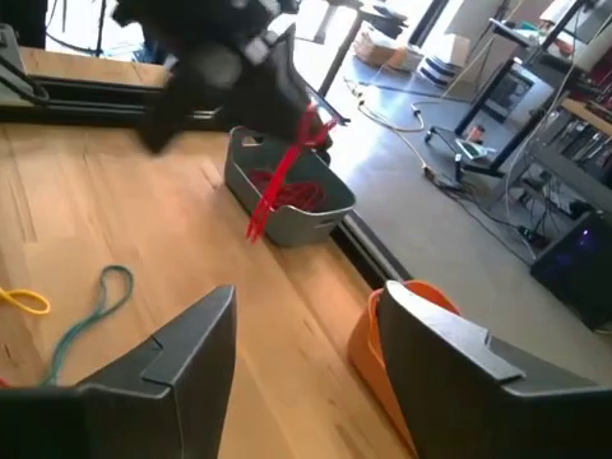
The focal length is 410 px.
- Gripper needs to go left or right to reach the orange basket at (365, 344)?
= right
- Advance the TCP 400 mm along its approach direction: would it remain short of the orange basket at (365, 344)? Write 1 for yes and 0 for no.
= 0
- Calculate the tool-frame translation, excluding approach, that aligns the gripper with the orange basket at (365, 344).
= right by 66 mm, down by 155 mm
